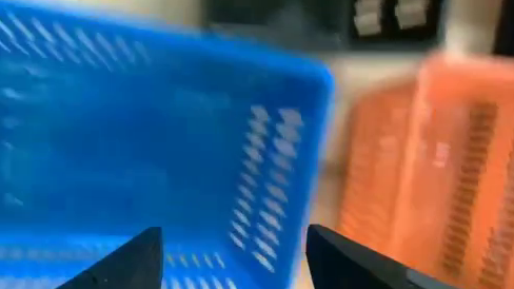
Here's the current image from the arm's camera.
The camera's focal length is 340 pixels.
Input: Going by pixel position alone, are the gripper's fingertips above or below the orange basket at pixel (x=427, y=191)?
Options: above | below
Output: below
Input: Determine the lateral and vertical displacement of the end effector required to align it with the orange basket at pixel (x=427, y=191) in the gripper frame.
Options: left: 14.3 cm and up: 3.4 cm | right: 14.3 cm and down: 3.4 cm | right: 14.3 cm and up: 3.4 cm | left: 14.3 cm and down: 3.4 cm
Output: right: 14.3 cm and down: 3.4 cm
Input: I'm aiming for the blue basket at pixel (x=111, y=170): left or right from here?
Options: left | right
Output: left
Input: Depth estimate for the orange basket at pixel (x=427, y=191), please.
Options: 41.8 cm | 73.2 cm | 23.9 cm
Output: 23.9 cm
